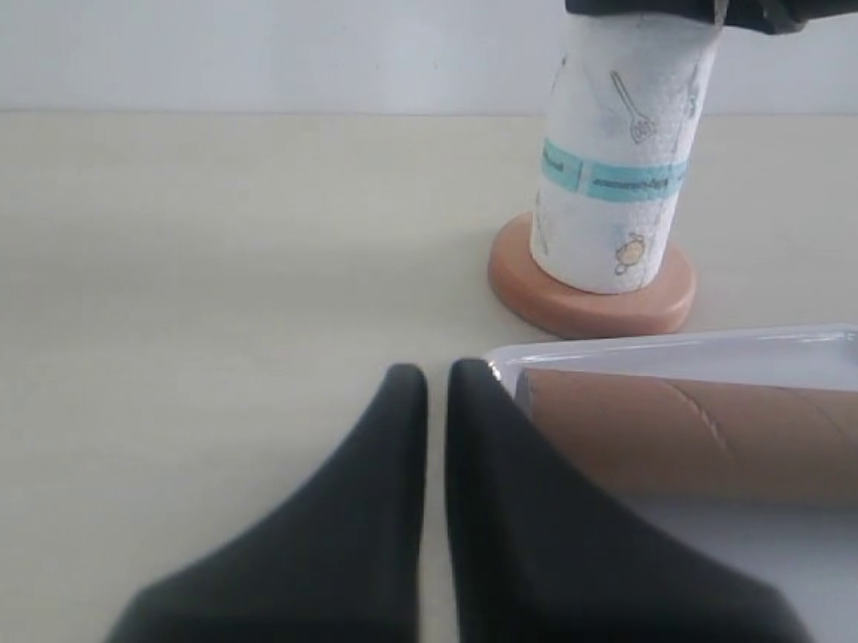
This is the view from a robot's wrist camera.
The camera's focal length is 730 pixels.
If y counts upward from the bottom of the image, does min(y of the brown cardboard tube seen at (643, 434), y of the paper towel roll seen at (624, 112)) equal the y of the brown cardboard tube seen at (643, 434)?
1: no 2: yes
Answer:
2: yes
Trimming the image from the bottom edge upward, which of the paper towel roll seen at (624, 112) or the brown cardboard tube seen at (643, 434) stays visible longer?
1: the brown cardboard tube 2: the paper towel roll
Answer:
2: the paper towel roll
